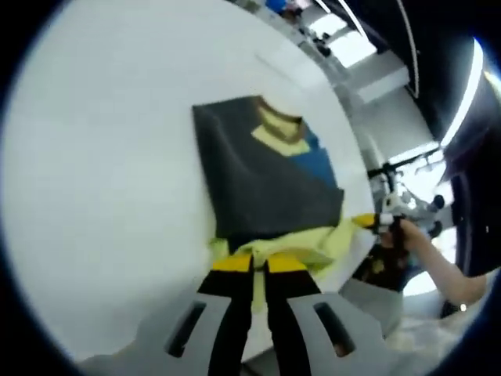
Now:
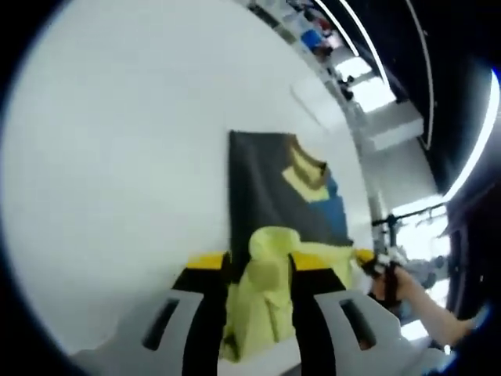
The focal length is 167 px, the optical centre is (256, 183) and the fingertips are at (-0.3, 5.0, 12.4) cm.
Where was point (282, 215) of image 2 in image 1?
[261, 177]
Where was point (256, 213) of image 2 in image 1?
[232, 181]
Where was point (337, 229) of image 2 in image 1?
[324, 180]
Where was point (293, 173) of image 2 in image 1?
[264, 131]
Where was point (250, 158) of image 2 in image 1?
[217, 127]
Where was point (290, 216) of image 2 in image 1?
[271, 176]
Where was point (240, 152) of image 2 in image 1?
[205, 124]
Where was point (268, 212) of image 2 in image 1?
[246, 177]
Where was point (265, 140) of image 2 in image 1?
[230, 106]
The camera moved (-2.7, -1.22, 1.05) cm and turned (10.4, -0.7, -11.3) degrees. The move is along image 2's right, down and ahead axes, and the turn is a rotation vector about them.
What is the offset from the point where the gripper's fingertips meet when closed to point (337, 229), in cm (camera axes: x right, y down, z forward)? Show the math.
Same point in image 1: (324, 180)
Lens distortion: too large to triangulate
Depth by eye ≈ 29.9 cm
Right of the camera ≈ 16.1 cm
Down from the camera ≈ 9.2 cm
Offset = (right, down, depth) - fingertips = (16.1, 9.2, 29.9) - (-0.3, 5.0, 12.4) = (16.4, 4.2, 17.5) cm
Between the fingers? no
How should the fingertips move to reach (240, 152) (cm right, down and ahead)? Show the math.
Same point in image 1: (205, 124)
Lens distortion: too large to triangulate
Depth by eye ≈ 17.4 cm
Right of the camera = (x - centre x) × depth / focal length = (240 - 256) × 17.4 / 167 = -1.7 cm
Down from the camera = (y - centre y) × depth / focal length = (152 - 183) × 17.4 / 167 = -3.2 cm
Offset = (right, down, depth) - fingertips = (-1.7, -3.2, 17.4) - (-0.3, 5.0, 12.4) = (-1.4, -8.2, 5.0) cm
Between the fingers? no
